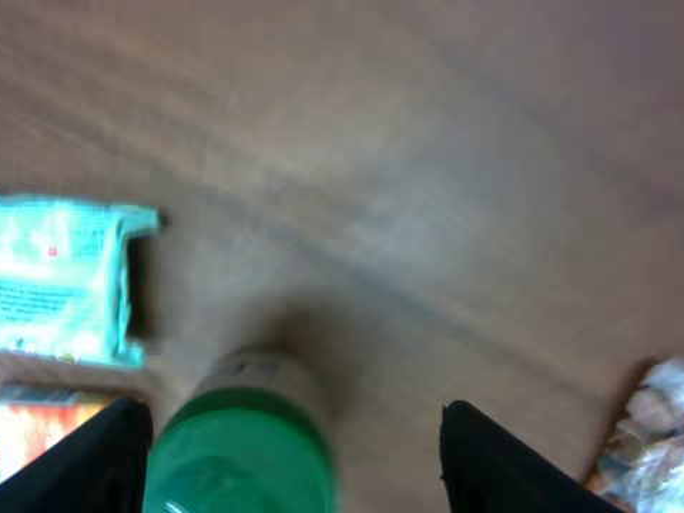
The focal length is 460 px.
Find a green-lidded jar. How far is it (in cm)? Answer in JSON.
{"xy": [241, 455], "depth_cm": 12.6}
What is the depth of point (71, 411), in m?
0.204
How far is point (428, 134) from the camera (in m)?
0.224
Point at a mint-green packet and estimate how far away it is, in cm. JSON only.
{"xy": [16, 272], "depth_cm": 20.4}
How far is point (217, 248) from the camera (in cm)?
22.6
